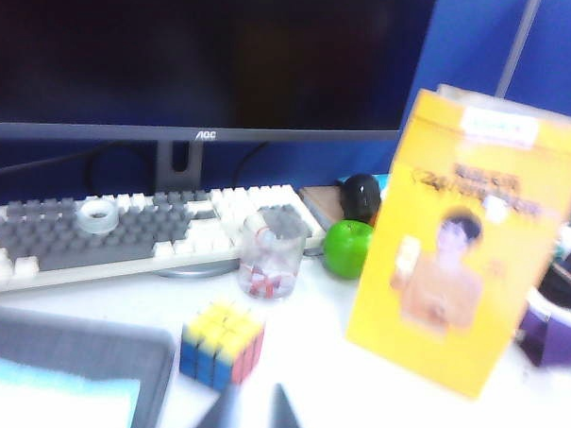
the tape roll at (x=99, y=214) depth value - 21.1 inches
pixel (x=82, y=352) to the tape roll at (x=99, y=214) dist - 7.7 inches
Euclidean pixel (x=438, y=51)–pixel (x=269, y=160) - 14.1 inches
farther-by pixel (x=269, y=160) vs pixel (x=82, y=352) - 13.4 inches
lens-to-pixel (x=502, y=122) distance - 13.7 inches
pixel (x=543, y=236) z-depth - 14.2 inches
